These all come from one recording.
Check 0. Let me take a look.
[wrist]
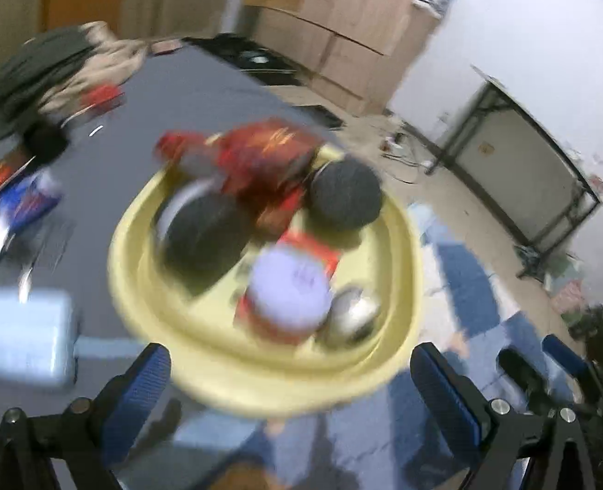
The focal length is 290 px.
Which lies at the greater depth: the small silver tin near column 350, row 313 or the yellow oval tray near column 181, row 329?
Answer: small silver tin
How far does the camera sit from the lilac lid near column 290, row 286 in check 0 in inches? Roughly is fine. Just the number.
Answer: 7
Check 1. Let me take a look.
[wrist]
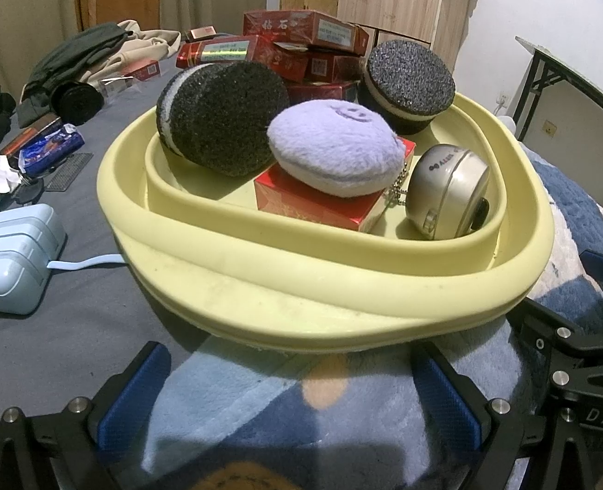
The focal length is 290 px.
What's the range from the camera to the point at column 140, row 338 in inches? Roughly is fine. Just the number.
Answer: 4
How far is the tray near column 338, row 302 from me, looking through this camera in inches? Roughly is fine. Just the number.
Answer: 3
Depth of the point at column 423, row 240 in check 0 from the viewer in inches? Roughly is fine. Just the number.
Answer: 13
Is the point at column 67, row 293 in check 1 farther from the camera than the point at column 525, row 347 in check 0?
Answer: no
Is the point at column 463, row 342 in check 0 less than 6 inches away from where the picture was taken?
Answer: no
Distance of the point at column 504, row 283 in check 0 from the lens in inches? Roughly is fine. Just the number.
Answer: 49
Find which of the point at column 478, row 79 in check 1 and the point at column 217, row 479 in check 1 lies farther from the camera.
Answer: point at column 478, row 79 in check 1
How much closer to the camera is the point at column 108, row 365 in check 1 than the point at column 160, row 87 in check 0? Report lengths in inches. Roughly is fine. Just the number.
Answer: 11
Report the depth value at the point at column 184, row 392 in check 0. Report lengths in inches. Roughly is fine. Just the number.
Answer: 7
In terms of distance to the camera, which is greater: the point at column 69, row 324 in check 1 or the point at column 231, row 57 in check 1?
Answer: point at column 231, row 57 in check 1
